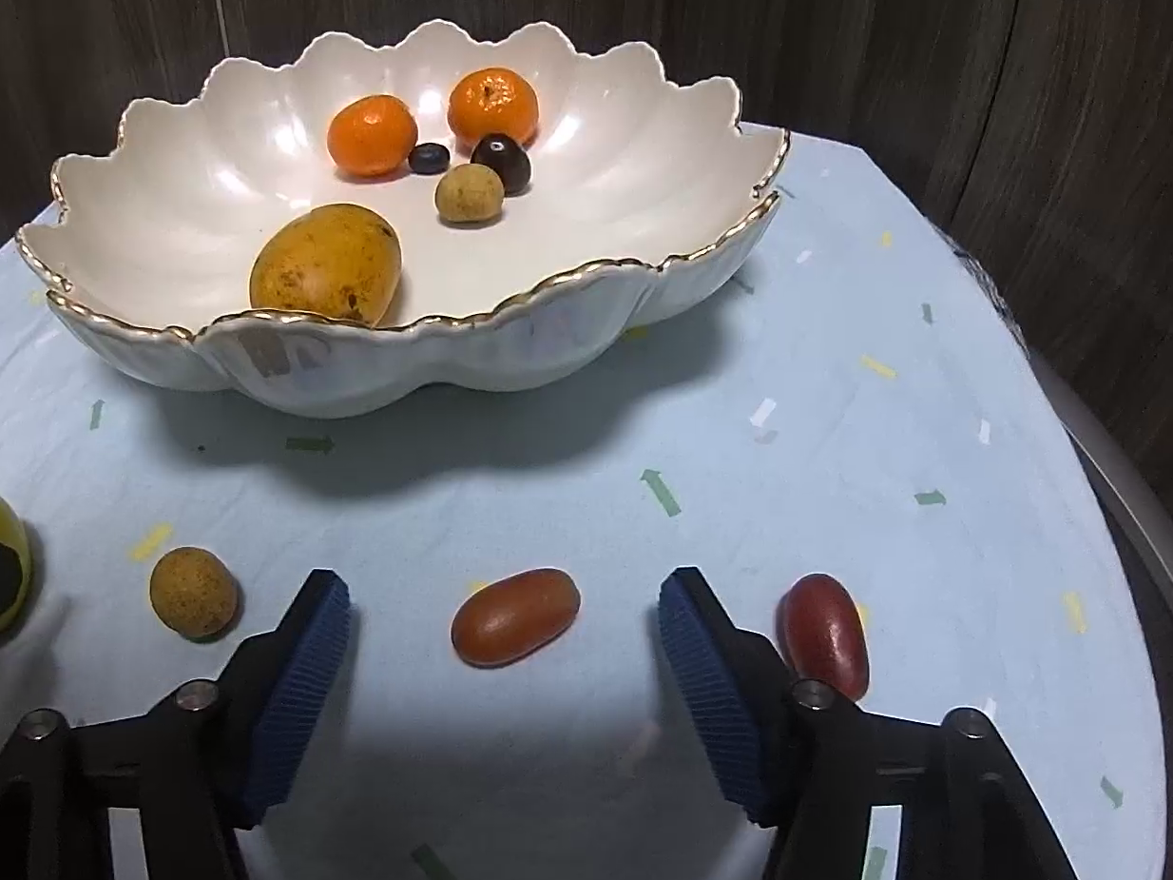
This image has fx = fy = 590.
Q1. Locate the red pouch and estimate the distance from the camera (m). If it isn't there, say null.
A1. null

Q2. Range to the mango? If it isn't there, say null.
A2. 0.164 m

Q3. Do you see a scalloped bowl anywhere?
A3. yes

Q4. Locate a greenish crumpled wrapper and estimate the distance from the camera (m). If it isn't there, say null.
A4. null

Q5. Give the pixel coordinates of a darker red fruit. If it isn't there, say null.
A5. 823,635

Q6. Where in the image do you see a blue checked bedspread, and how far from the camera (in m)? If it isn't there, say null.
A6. null

Q7. How long is the reddish oval fruit @ 514,616 from one end to the other? If it isn't there, say null.
A7. 0.031 m

